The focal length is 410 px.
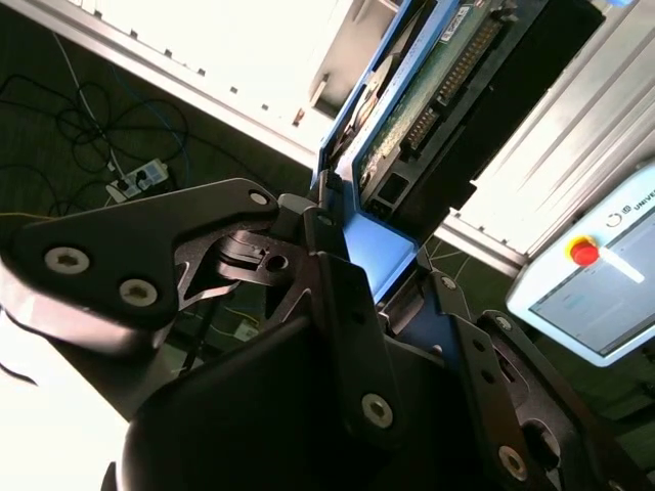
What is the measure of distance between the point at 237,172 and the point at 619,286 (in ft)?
3.758

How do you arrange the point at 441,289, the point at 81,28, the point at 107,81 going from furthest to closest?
1. the point at 107,81
2. the point at 81,28
3. the point at 441,289

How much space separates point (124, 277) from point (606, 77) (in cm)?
53.7

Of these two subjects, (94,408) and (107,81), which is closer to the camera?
(94,408)

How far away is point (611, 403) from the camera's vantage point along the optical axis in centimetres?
197.1

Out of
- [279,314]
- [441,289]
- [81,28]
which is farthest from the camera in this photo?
[81,28]

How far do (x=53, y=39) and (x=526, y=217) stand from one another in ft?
4.590

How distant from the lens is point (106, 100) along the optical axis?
4.227 ft

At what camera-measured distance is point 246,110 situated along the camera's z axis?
0.475 m

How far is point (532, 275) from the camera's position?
0.537 meters

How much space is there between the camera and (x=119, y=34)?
43.7cm

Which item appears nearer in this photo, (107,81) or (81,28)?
(81,28)

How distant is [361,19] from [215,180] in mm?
1086

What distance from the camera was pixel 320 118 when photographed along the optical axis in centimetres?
47.5

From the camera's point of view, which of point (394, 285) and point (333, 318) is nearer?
point (333, 318)

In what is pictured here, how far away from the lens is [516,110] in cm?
11.1

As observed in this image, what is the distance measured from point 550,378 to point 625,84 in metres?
0.480

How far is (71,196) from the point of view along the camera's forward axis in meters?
1.453

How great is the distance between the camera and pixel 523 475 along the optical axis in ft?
0.233

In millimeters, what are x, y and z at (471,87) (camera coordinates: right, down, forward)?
(40, -44, 112)

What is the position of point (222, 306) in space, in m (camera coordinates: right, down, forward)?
(-0.434, 0.263, 1.694)

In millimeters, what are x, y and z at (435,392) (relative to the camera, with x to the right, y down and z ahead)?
(23, 32, 86)

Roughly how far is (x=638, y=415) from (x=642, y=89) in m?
2.204
